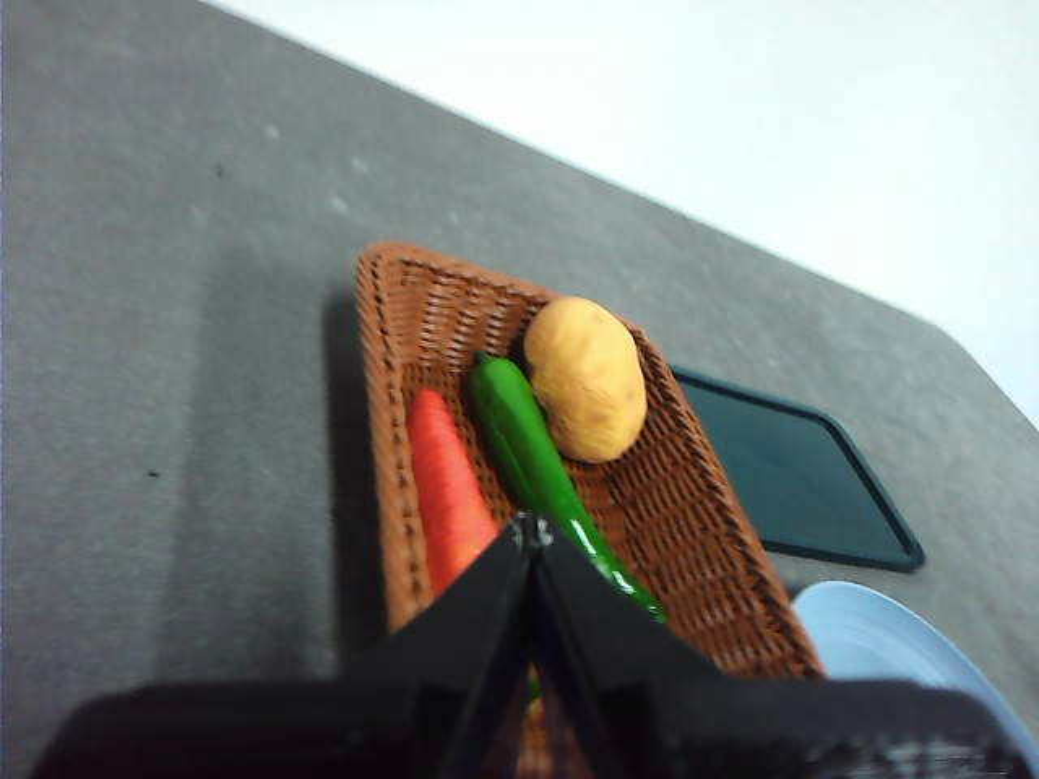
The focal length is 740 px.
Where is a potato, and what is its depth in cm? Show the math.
Position in the image: (585, 378)
Endpoints: (562, 298), (615, 459)
Apparent size = √((615 - 562)² + (459 - 298)²) = 169 px
Physical size ≈ 9.2 cm
Distance = focal length · physical size / apparent size = 740 · 9.2 / 169 = 40.3 cm
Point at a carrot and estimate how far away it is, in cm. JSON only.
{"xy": [450, 508], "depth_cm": 29.6}
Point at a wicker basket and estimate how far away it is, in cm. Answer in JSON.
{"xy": [414, 310], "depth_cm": 39.7}
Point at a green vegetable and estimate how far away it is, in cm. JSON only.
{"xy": [536, 460], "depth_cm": 35.5}
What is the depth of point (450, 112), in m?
0.737
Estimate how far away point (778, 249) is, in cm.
96.2
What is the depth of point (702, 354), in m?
0.636
